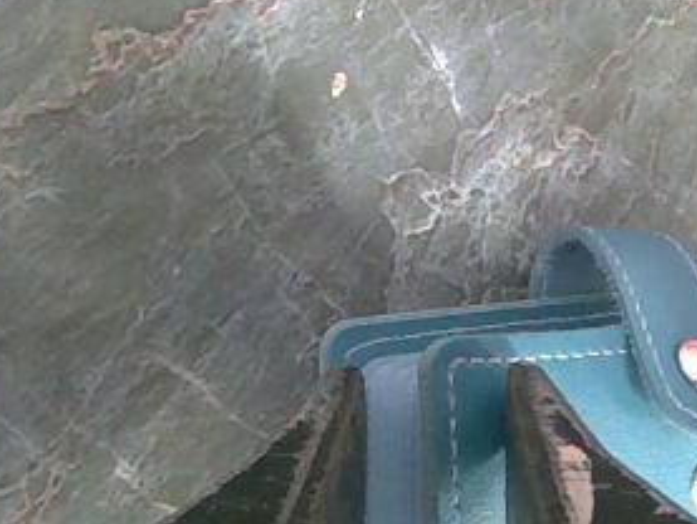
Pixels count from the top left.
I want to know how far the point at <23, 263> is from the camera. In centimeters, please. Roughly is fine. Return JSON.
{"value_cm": 14}
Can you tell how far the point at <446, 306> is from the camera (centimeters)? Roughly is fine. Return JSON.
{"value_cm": 18}
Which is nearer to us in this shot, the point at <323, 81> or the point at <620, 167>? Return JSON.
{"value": "point at <323, 81>"}
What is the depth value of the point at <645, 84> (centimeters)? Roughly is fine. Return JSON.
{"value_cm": 20}
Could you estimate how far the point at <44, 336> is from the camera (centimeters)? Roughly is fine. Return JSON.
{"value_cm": 14}
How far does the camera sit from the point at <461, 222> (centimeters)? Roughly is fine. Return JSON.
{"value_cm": 18}
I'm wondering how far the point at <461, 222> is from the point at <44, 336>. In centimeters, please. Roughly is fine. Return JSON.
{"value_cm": 7}
